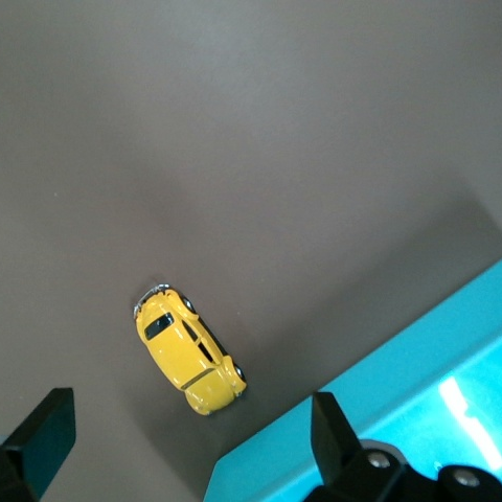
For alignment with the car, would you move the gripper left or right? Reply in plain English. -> For the car, it's left.
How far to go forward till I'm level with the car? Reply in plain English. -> Close to 13.9 cm.
